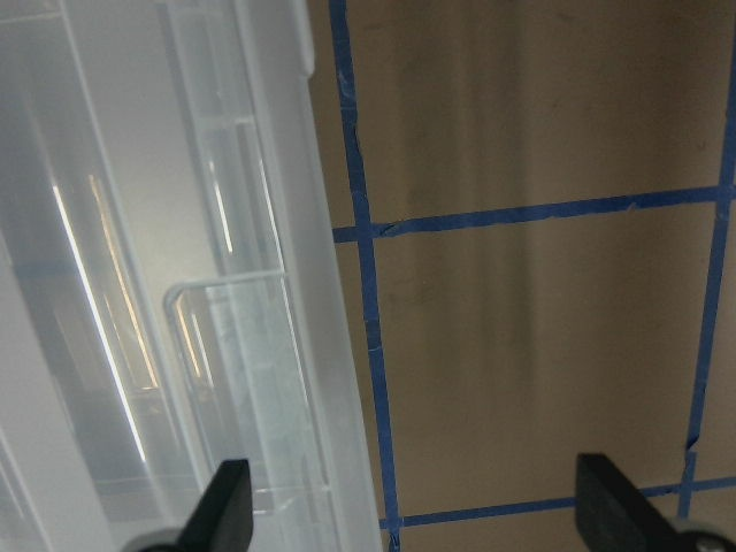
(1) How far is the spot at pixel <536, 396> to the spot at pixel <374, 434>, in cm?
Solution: roughly 12.3 centimetres
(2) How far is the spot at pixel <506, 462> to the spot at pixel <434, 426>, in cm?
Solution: roughly 6.8 centimetres
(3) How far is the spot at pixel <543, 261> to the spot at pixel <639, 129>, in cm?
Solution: roughly 10.1 centimetres
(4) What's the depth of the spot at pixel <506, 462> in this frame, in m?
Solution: roughly 0.413 metres
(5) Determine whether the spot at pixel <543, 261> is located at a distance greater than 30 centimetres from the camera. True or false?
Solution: true
